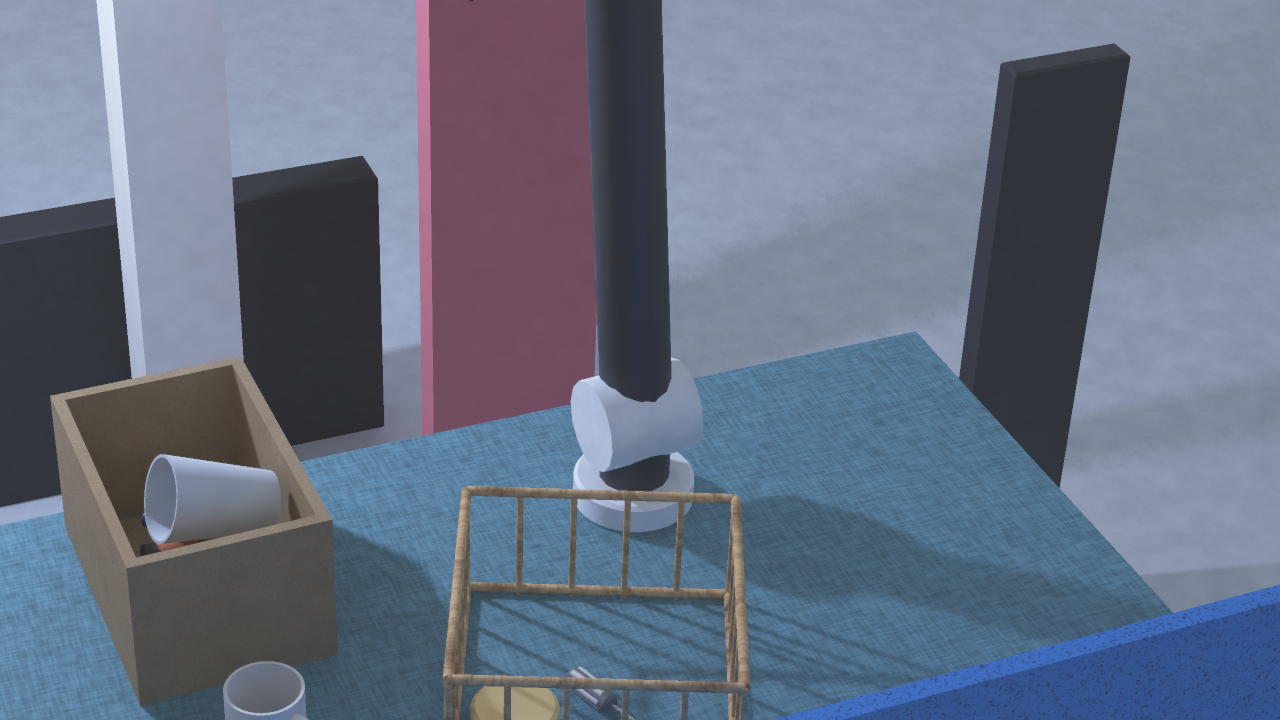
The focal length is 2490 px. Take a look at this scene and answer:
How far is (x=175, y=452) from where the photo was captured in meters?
2.618

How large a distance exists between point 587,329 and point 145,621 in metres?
1.498

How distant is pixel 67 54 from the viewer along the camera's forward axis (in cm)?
531.7

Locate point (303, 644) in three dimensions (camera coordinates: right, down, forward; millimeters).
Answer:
(-331, 280, 2448)

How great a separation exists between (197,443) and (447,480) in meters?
0.277

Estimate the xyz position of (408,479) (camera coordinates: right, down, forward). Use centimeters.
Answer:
(-25.3, 13.1, 271.8)

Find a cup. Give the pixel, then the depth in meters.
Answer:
[207, 499], 2.397 meters

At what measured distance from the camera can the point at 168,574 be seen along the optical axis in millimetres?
2331

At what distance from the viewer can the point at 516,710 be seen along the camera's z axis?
93.10 inches

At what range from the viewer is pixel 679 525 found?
8.237 ft

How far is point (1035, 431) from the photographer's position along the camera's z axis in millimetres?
3704

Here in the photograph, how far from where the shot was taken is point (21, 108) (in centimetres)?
511.2

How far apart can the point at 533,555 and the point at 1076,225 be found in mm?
1219

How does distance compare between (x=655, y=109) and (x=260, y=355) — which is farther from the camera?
(x=260, y=355)

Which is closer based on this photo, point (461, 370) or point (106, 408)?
point (106, 408)

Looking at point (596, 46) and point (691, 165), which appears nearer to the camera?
point (596, 46)

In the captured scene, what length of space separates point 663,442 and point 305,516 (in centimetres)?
40.4

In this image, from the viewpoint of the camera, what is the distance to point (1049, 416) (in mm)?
3698
